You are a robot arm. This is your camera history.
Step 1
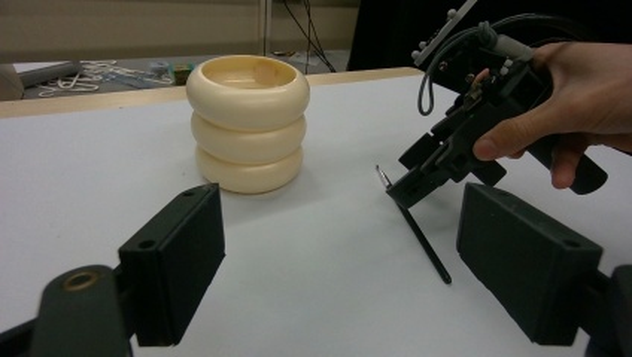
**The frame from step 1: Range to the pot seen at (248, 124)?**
9.7 in.

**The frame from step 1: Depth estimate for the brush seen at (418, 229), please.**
11.1 in.

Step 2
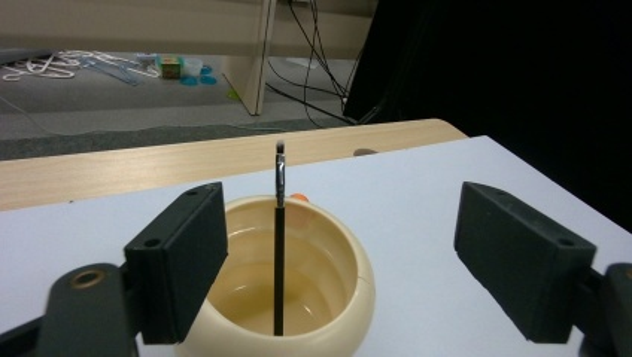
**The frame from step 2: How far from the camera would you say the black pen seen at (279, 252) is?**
5.8 in.

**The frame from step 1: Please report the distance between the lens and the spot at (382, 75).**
26.0 in.

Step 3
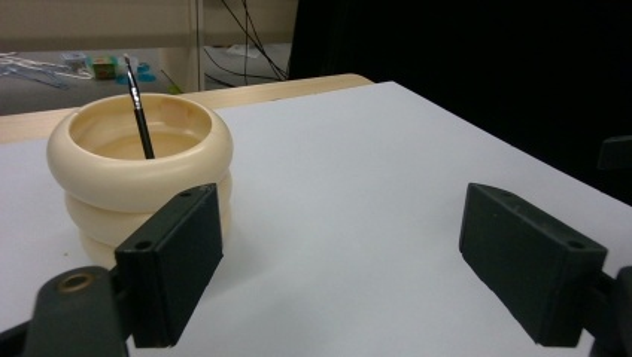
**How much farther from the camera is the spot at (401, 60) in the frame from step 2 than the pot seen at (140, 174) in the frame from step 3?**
45.0 in.

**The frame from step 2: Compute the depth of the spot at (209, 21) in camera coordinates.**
52.7 in.

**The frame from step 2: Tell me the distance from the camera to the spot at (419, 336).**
9.8 in.

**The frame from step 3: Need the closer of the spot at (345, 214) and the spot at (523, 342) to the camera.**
The spot at (523, 342).

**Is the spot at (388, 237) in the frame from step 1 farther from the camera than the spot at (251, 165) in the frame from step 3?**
No.

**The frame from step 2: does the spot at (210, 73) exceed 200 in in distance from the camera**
No.

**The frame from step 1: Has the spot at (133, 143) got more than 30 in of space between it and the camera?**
No.

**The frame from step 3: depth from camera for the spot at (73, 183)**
6.6 in.

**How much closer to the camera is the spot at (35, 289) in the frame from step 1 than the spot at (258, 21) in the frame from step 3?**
55.0 in.

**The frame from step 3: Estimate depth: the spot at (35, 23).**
45.8 in.

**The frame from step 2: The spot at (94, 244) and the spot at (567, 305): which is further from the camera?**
The spot at (94, 244).

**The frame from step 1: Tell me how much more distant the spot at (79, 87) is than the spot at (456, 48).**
63.1 in.

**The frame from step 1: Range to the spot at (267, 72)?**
12.3 in.

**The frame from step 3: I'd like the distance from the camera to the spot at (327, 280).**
9.9 in.

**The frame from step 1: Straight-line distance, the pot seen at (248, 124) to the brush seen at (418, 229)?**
6.6 in.

